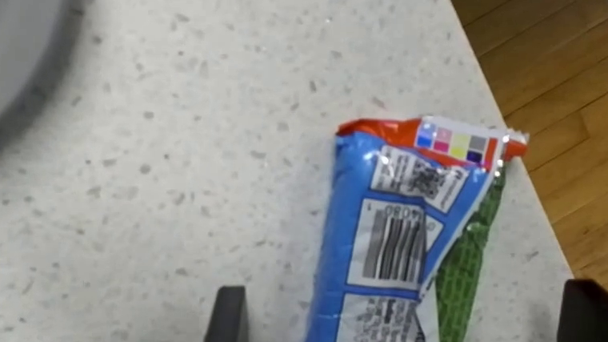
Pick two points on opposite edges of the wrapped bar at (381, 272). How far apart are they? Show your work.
Physical span ≈ 4.5 cm
Edge pixels: (317, 259), (476, 291)
Span in pixels = √((476 - 317)² + (291 - 259)²) = 162 px
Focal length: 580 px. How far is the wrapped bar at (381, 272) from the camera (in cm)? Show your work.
Depth = focal length · physical span / span in pixels = 580 · 4.5 / 162 = 16.1 cm
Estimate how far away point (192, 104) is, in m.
0.155
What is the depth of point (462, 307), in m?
0.162
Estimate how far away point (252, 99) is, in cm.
15.7
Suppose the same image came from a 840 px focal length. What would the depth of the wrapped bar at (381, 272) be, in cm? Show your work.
Depth = focal length · physical span / span in pixels = 840 · 4.5 / 162 = 23.3 cm
